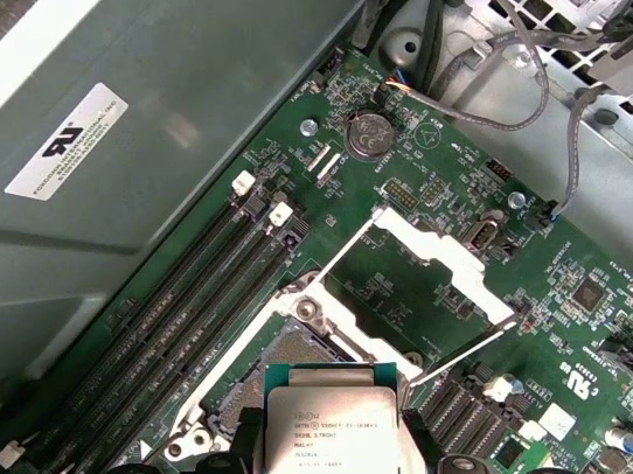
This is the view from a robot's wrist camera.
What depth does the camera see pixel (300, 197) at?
20.9 cm

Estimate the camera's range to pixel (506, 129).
19.7 cm

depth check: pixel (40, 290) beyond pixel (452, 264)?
no

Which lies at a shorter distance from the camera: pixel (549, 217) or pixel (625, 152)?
pixel (549, 217)

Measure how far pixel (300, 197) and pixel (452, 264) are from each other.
7.8 cm

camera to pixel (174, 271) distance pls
19.9 cm

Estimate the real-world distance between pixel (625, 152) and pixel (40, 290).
26.5 cm

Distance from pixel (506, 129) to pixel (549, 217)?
4.2 cm

